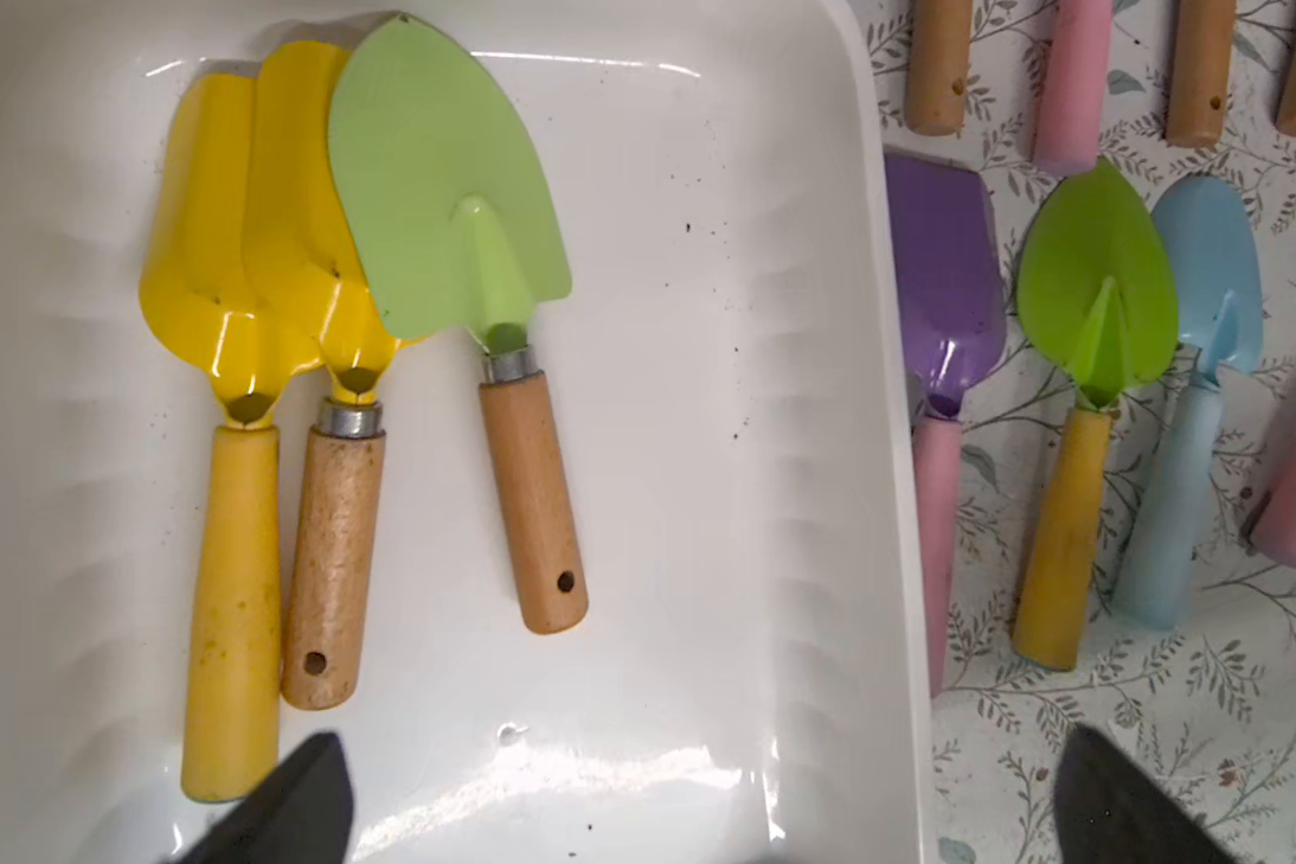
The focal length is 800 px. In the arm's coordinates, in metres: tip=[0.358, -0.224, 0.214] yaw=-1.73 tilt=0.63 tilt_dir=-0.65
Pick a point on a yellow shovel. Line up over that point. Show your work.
Yellow shovel: at (308, 274)
Going straight down, the gripper lands at: (528, 531)
Gap right in the image ≈ -0.064 m
Gap up in the image ≈ 0.072 m
Image right, in the arm's axes = (cos(yaw), sin(yaw)) = (cos(-1.73), sin(-1.73)) = (-0.159, -0.987)
Image up, in the arm's axes = (-sin(yaw), cos(yaw)) = (0.987, -0.159)
Move = gap right × image right + gap up × image up = -0.064 × (-0.159, -0.987) + 0.072 × (0.987, -0.159) = (0.081, 0.052) m
New position = tip + move = (0.358, -0.224) + (0.081, 0.052) = (0.439, -0.172) m
Length of the move = √(0.081² + 0.052²) = 0.096 m
Lined up to begin with (within 0.02 m)? 0.096 ≥ 0.02, so no
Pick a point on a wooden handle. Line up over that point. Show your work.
Wooden handle: at (521, 422)
Going straight down, the gripper lands at: (528, 531)
Gap right in the image ≈ -0.003 m
Gap up in the image ≈ 0.032 m
Image right, in the arm's axes = (cos(yaw), sin(yaw)) = (cos(-1.73), sin(-1.73)) = (-0.159, -0.987)
Image up, in the arm's axes = (-sin(yaw), cos(yaw)) = (0.987, -0.159)
Move = gap right × image right + gap up × image up = -0.003 × (-0.159, -0.987) + 0.032 × (0.987, -0.159) = (0.032, -0.002) m
New position = tip + move = (0.358, -0.224) + (0.032, -0.002) = (0.390, -0.226) m
Length of the move = √(0.032² + (-0.002)²) = 0.032 m
Lined up to begin with (within 0.02 m)? 0.032 ≥ 0.02, so no
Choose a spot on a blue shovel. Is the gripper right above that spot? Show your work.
Blue shovel: at (1200, 219)
Going straight down, the gripper lands at: (528, 531)
Gap right in the image ≈ 0.310 m
Gap up in the image ≈ 0.114 m
Image right, in the arm's axes = (cos(yaw), sin(yaw)) = (cos(-1.73), sin(-1.73)) = (-0.159, -0.987)
Image up, in the arm's axes = (-sin(yaw), cos(yaw)) = (0.987, -0.159)
Move = gap right × image right + gap up × image up = 0.310 × (-0.159, -0.987) + 0.114 × (0.987, -0.159) = (0.063, -0.324) m
New position = tip + move = (0.358, -0.224) + (0.063, -0.324) = (0.421, -0.548) m
Length of the move = √(0.063² + (-0.324)²) = 0.330 m
Lined up (within 0.02 m)? 0.330 ≥ 0.02, so no
